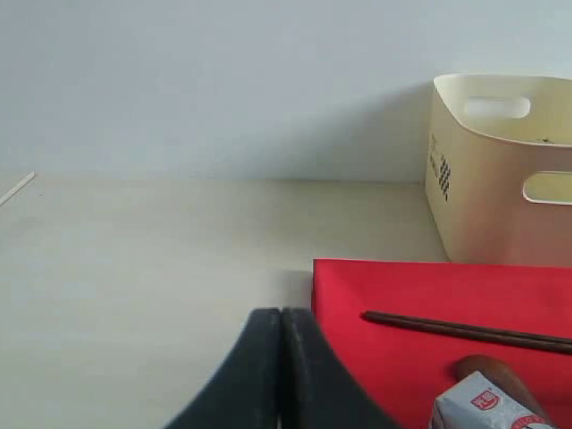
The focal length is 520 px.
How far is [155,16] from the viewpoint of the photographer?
61.2cm

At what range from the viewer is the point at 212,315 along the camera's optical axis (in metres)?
0.447

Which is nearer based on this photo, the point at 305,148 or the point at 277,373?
the point at 277,373

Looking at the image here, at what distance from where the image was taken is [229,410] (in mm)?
76

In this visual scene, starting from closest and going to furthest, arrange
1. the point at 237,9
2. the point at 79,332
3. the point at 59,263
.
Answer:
the point at 79,332 < the point at 59,263 < the point at 237,9

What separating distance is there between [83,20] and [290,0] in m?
0.246

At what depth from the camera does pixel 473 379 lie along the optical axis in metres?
0.309

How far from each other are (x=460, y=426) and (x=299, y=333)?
0.722 ft

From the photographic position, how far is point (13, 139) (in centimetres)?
69.3

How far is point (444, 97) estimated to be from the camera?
0.569 meters

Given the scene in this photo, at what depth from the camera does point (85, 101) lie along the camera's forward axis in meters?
0.665

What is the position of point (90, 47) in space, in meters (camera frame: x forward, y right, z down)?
(0.632, -0.236, -0.203)

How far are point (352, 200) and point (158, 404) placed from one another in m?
0.363

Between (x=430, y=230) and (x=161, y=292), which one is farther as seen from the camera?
(x=430, y=230)

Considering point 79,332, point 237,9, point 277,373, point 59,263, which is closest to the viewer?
point 277,373

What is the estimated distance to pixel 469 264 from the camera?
1.632ft

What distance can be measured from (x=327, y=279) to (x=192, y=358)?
13.7cm

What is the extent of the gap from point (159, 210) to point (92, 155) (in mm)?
152

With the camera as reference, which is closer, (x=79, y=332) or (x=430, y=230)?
(x=79, y=332)

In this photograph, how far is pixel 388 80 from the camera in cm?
63.2

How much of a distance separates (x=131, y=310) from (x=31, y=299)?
0.093m

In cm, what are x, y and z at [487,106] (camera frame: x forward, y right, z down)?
(65.4, 25.0, -13.4)

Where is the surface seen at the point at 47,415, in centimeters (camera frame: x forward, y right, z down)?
(35.7, -16.2, 13.6)
